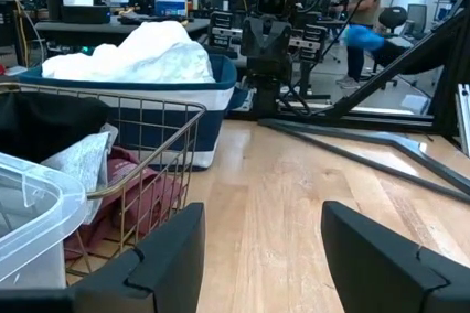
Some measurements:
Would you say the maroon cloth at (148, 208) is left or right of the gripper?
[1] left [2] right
1

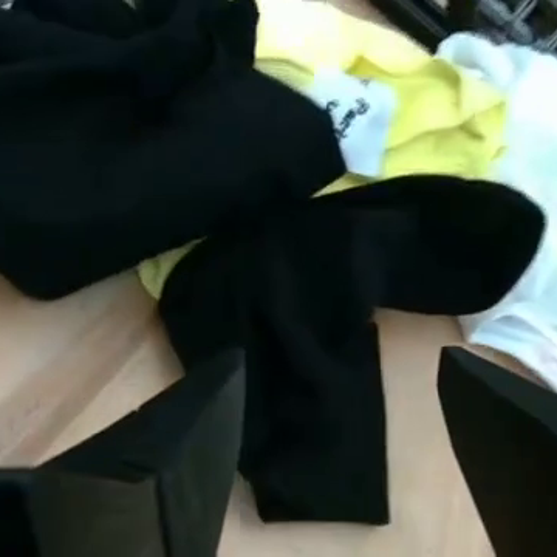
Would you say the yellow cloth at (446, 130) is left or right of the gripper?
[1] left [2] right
2

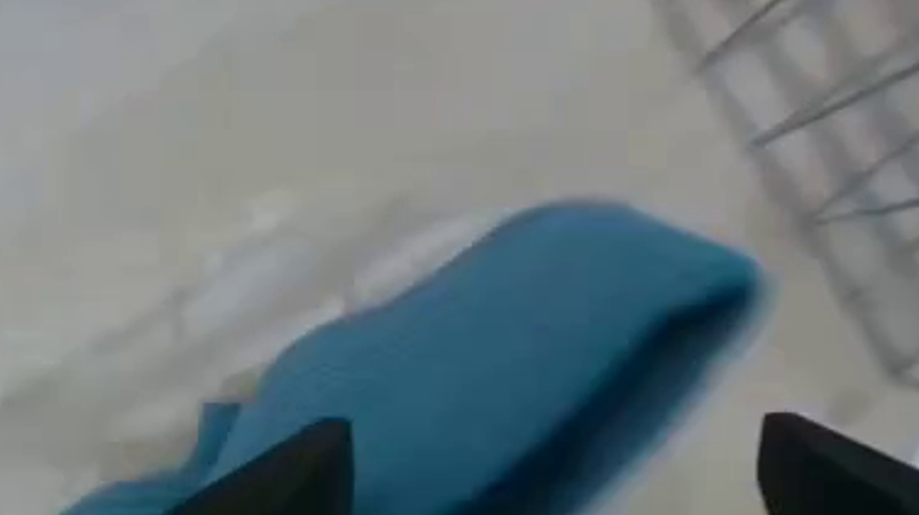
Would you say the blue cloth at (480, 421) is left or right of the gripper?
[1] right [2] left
2

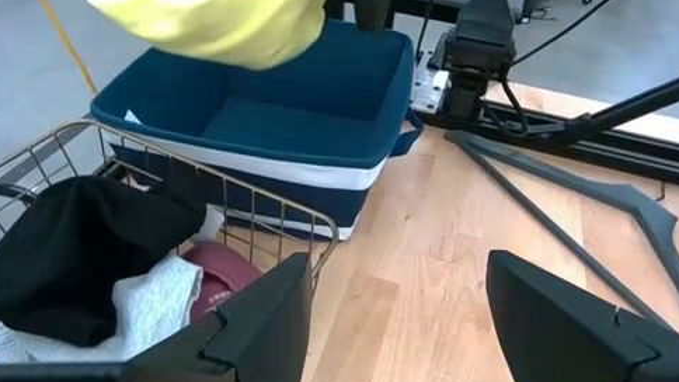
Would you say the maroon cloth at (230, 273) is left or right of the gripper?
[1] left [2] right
1

